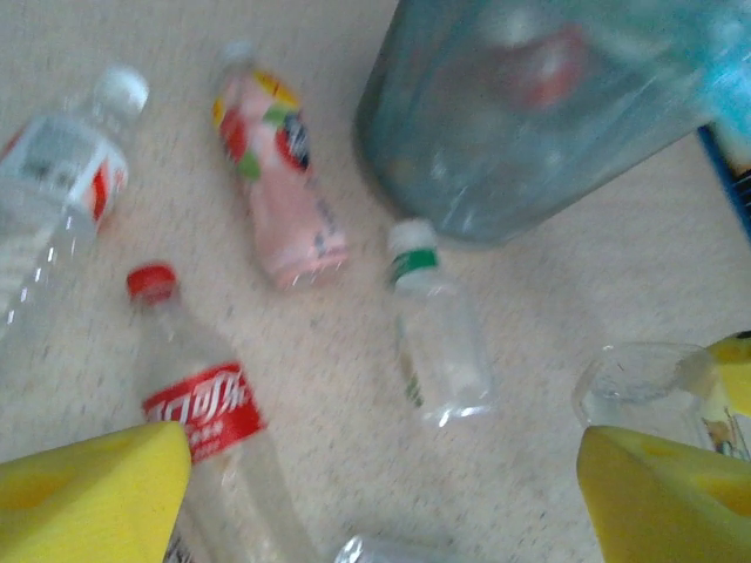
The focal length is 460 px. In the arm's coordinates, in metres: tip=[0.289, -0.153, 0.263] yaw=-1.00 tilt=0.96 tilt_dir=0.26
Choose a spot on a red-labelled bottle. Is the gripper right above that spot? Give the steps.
Red-labelled bottle: at (205, 405)
Where the gripper would land: (247, 471)
Offset right in the image: about -0.027 m
Offset up in the image: about 0.034 m
Image right, in the arm's axes = (cos(yaw), sin(yaw)) = (cos(-1.00), sin(-1.00)) = (0.540, -0.841)
Image up, in the arm's axes = (-sin(yaw), cos(yaw)) = (0.841, 0.540)
Move = offset right * image right + offset up * image up = -0.027 * (0.540, -0.841) + 0.034 * (0.841, 0.540) = (0.014, 0.041) m
New position = tip + move = (0.289, -0.153) + (0.014, 0.041) = (0.303, -0.112) m
Distance to move = sqrt(0.014^2 + 0.041^2) = 0.043 m
Lined up (within 0.02 m)? 0.043 >= 0.02, so no
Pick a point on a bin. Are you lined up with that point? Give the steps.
Bin: at (528, 117)
Where the gripper would land: (247, 471)
Offset right in the image: about 0.130 m
Offset up in the image: about 0.203 m
Image right, in the arm's axes = (cos(yaw), sin(yaw)) = (cos(-1.00), sin(-1.00)) = (0.540, -0.841)
Image up, in the arm's axes = (-sin(yaw), cos(yaw)) = (0.841, 0.540)
Move = offset right * image right + offset up * image up = 0.130 * (0.540, -0.841) + 0.203 * (0.841, 0.540) = (0.241, 0.000) m
New position = tip + move = (0.289, -0.153) + (0.241, 0.000) = (0.530, -0.153) m
Distance to move = sqrt(0.241^2 + 0.000^2) = 0.241 m
Lined up (within 0.02 m)? 0.241 >= 0.02, so no
